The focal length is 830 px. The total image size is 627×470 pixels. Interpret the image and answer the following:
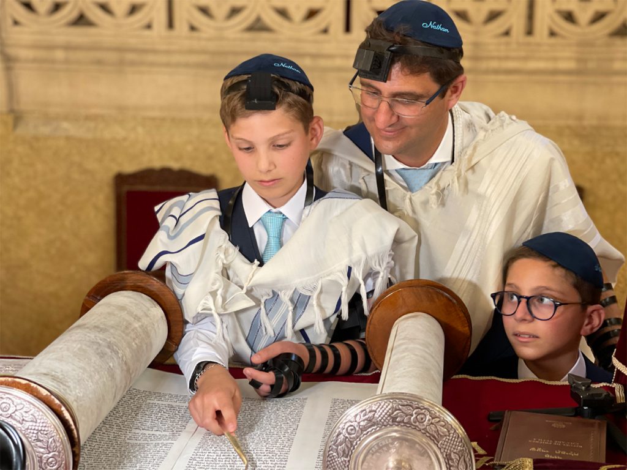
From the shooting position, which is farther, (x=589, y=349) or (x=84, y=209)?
(x=84, y=209)

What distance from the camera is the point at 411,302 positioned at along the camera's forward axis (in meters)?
2.01

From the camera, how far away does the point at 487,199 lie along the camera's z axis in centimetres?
237

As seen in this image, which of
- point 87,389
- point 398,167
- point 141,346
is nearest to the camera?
point 87,389

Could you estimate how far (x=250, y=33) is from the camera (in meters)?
3.97

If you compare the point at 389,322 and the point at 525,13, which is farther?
the point at 525,13

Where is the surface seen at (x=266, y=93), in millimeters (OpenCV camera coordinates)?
(-112, -337, 1982)

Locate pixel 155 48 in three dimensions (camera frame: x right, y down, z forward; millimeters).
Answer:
(-772, -909, 4047)

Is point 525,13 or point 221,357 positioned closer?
point 221,357

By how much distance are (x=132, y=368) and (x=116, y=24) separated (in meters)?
2.61

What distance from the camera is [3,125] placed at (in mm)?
4156

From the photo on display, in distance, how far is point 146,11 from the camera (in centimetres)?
404

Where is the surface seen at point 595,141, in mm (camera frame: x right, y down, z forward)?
(1342, -447, 3947)

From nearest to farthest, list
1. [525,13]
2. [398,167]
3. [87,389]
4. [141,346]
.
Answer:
[87,389] → [141,346] → [398,167] → [525,13]

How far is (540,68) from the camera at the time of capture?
12.8 ft

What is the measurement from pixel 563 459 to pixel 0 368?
4.38 feet

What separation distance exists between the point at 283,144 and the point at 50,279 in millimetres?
2681

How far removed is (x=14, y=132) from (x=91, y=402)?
287 centimetres

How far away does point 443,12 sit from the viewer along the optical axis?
2.28 meters

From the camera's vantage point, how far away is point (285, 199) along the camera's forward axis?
2.15 meters

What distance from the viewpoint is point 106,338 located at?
183 centimetres

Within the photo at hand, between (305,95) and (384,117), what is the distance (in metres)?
0.27

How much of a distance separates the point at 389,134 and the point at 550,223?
0.56 m
